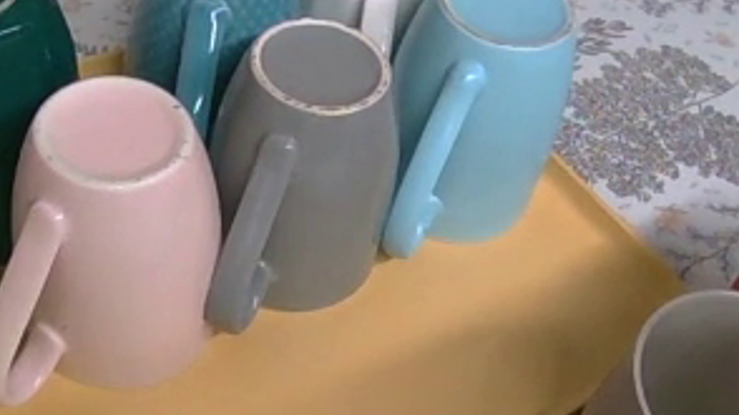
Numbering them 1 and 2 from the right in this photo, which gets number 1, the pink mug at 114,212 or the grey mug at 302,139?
the grey mug
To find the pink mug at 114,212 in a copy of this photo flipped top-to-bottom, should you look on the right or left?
left
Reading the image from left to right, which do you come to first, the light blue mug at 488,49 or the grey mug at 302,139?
the grey mug
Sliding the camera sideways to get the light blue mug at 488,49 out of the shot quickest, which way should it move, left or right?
left
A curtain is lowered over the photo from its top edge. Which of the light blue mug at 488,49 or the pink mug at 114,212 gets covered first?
the light blue mug
